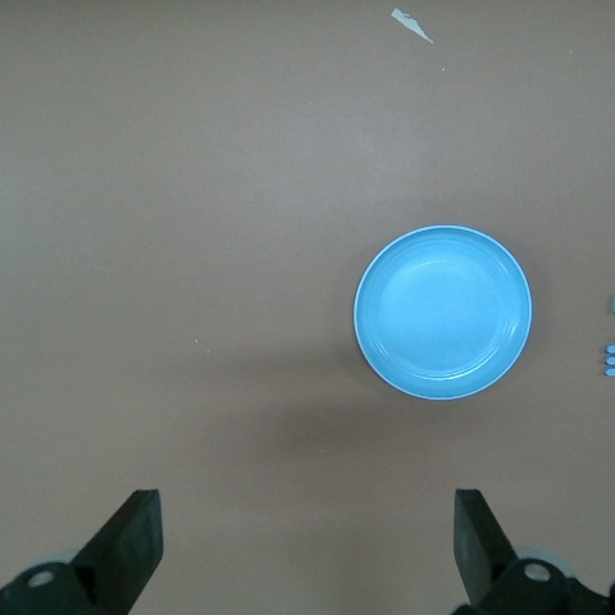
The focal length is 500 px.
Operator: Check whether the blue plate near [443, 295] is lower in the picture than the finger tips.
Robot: no
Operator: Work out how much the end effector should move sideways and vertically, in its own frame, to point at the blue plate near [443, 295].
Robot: right: 12.7 cm, up: 4.7 cm
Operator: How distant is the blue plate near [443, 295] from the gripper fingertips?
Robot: 42.9 cm
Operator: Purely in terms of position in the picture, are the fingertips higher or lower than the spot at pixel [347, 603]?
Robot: higher
